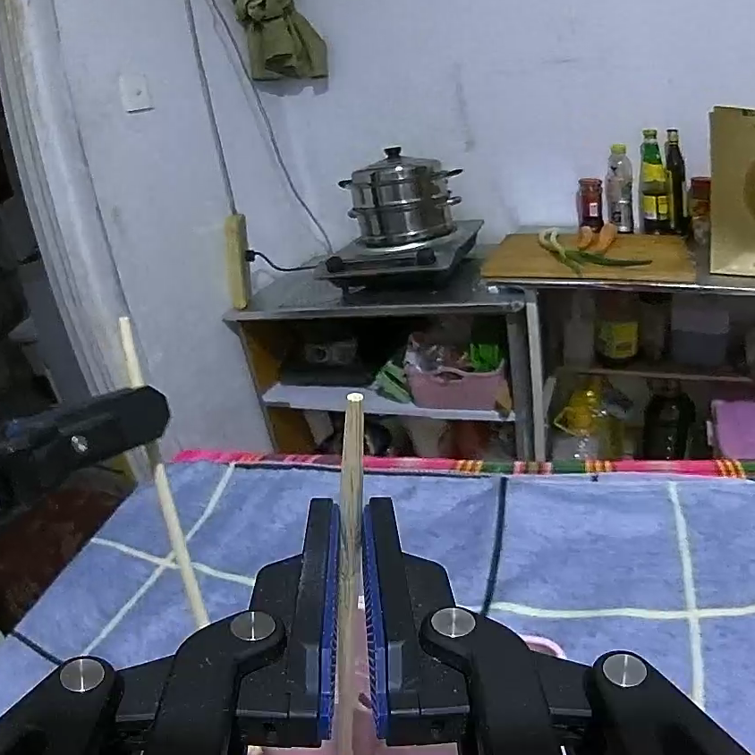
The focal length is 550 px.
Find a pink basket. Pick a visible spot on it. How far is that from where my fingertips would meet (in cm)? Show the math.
Where the fingertips would meet: pixel (349, 529), depth: about 12.9 cm
Pink basket: pixel (449, 388), depth: about 122.0 cm
Ahead = object depth - fingertip depth = 122.0 - 12.9 = 109.1 cm
Right of the fingertips: about 23.3 cm
Down from the fingertips: about -1.2 cm
Straight-line distance = sqrt(ahead^2 + right^2 + down^2) = sqrt(109.1^2 + 23.3^2 + (-1.2)^2) = 111.6 cm
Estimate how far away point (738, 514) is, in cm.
39.3
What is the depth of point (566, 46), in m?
1.142
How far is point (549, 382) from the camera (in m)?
1.248
